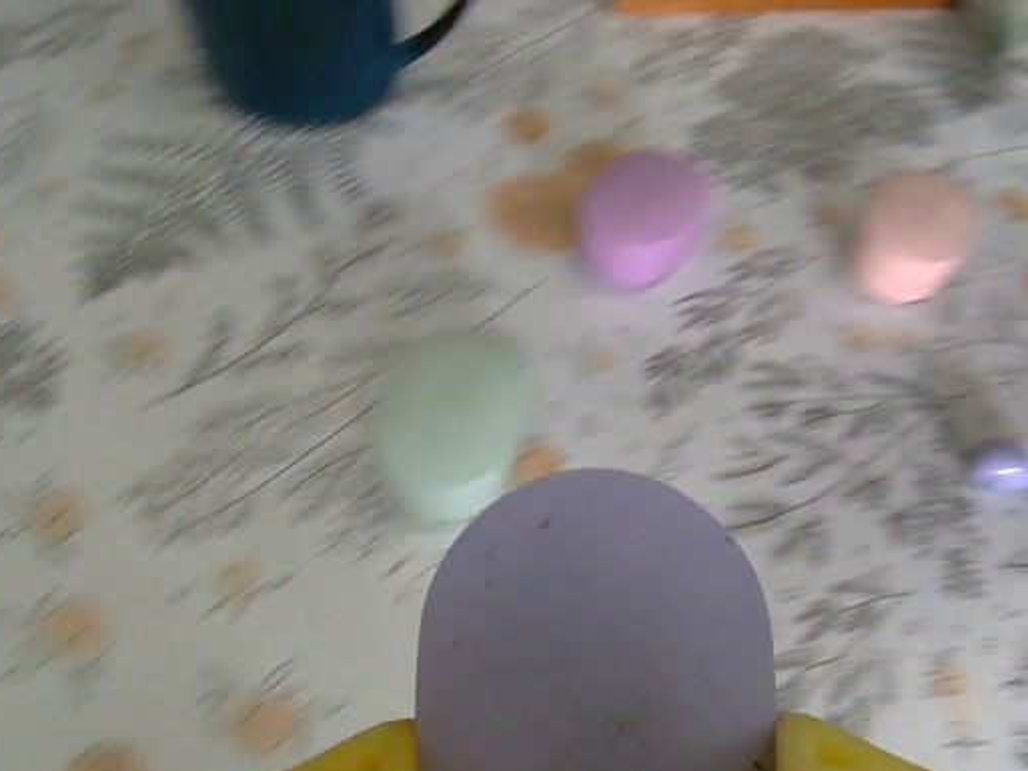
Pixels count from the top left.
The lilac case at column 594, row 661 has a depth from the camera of 82 mm.
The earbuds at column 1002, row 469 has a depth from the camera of 254 mm.
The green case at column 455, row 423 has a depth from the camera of 217 mm.
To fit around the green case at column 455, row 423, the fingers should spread 42 mm.
